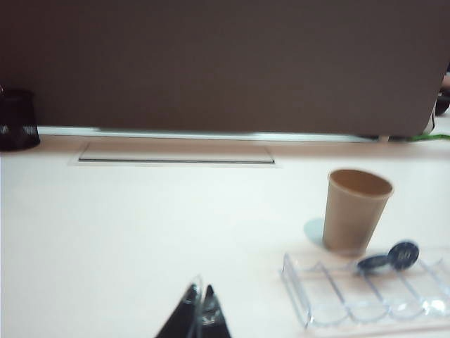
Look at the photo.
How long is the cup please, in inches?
Approx. 4.3 in
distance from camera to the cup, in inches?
Approx. 14.0 in
